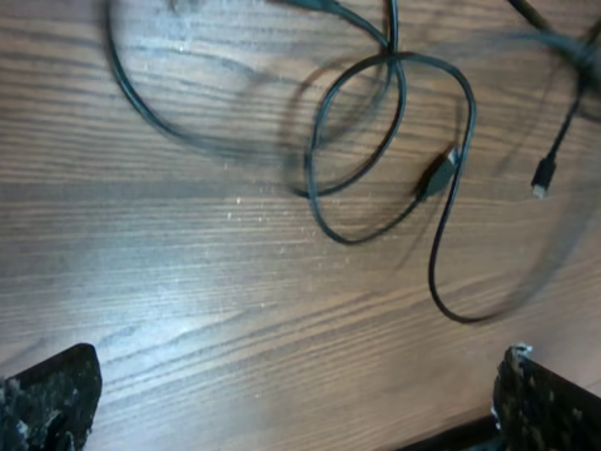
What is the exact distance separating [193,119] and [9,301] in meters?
0.137

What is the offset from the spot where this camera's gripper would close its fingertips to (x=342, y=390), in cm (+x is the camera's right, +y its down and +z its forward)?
(3.7, 11.0, 26.0)

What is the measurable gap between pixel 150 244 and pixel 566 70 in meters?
0.337

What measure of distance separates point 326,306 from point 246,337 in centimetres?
6.4

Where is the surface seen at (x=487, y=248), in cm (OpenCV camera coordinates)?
(16.8, 2.1, 36.3)

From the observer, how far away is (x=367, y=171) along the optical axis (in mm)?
277

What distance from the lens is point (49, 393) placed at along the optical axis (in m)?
0.077

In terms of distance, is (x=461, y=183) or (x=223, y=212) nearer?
(x=223, y=212)

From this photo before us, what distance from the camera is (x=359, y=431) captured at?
391 mm

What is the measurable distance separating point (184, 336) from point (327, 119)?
0.550 feet

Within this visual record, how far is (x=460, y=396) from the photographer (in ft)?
1.453

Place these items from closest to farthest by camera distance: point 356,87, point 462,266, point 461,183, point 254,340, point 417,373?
point 356,87 < point 254,340 < point 461,183 < point 462,266 < point 417,373

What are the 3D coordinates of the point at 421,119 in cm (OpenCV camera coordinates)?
(8.3, -7.3, 27.9)

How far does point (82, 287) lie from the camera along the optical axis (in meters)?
0.228

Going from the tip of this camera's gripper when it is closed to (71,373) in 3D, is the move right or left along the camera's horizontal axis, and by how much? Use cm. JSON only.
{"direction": "left", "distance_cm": 4.7}

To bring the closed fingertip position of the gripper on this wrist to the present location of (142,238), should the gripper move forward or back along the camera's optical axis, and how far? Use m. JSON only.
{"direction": "forward", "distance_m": 0.136}

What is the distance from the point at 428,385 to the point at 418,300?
11.6 cm

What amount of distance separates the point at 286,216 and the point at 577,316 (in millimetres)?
425

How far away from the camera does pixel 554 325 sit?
1.539ft

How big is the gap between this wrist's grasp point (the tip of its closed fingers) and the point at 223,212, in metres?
0.163

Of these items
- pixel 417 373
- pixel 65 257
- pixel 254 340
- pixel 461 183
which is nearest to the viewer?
pixel 65 257

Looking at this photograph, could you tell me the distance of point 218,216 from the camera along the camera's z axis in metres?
0.245

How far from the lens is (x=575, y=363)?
0.534 metres

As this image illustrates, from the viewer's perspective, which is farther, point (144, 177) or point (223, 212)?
point (223, 212)

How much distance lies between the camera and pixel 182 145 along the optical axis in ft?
0.725

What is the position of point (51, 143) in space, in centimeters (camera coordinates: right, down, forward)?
(-12.0, -4.0, 19.5)

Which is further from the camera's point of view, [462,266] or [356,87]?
[462,266]
